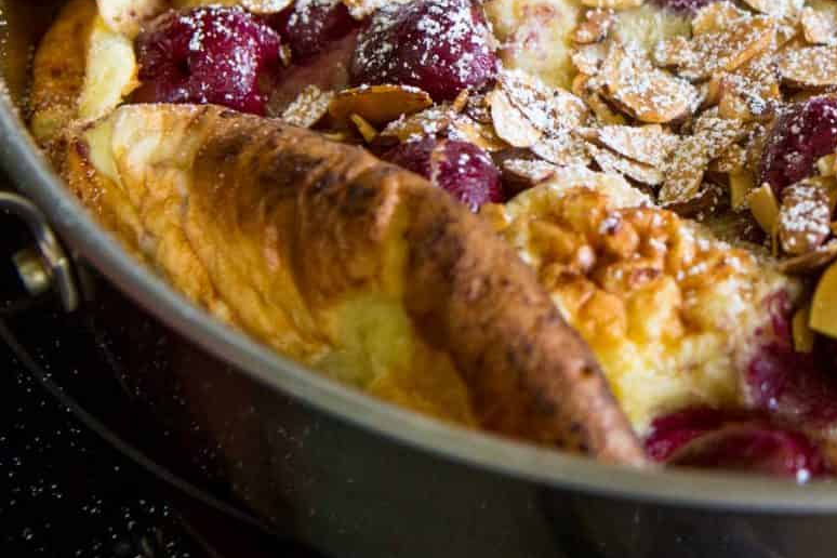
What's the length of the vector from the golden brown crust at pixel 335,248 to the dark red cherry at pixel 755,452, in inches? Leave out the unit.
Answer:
2.6
